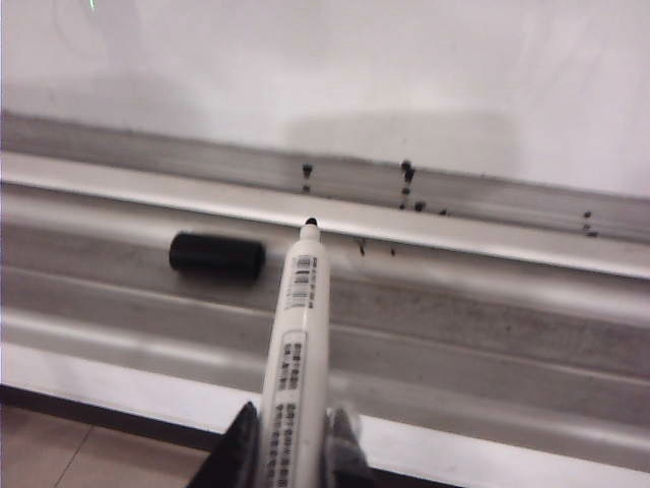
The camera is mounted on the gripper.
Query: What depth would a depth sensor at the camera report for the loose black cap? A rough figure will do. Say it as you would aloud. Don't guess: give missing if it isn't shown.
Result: One hundred seventy-one millimetres
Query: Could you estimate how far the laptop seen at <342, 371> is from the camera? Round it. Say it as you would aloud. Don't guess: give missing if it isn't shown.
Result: missing
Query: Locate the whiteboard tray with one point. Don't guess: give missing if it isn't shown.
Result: <488, 336>
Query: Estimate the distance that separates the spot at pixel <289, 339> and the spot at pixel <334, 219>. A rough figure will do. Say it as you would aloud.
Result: Seventy-three millimetres
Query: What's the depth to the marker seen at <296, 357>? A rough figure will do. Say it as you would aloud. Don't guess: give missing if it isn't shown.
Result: One hundred eight millimetres
